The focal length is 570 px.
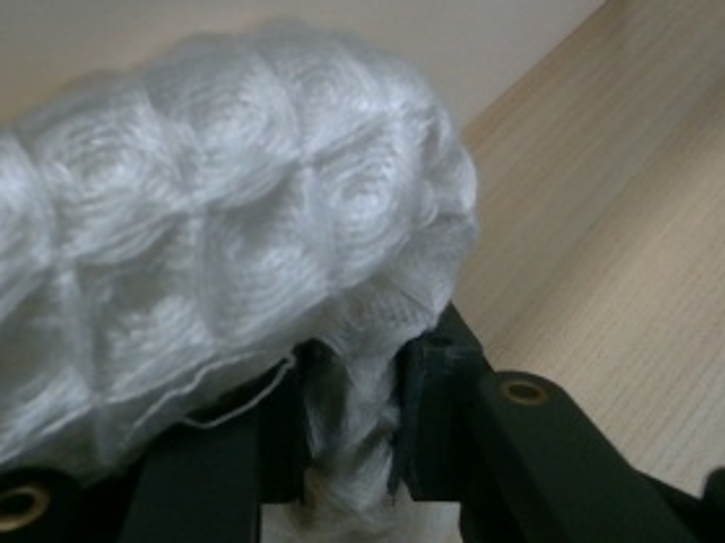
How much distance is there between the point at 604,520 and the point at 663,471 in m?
0.109

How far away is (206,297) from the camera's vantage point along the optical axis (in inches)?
2.49

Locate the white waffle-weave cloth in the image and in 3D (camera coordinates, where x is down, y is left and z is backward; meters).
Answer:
(113, 274), at (0.000, 0.027, -0.057)

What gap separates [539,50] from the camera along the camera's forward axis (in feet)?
0.597

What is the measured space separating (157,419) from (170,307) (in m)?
0.013

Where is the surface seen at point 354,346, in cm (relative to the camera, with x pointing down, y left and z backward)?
(1.1, 0.1, -8.0)

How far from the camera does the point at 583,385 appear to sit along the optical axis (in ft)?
0.508

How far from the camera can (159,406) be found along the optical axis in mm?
62

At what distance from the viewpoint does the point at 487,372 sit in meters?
0.084

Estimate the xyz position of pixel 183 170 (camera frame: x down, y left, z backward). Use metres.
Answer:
(-0.011, 0.019, -0.059)

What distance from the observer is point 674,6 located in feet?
0.639

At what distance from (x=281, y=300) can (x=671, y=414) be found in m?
0.126

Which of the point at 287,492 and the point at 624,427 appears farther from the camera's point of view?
the point at 624,427

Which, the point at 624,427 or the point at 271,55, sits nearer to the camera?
the point at 271,55

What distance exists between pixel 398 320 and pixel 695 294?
11.6 centimetres

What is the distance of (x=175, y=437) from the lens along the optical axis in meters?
0.063

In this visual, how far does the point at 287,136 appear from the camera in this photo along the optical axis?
64 millimetres
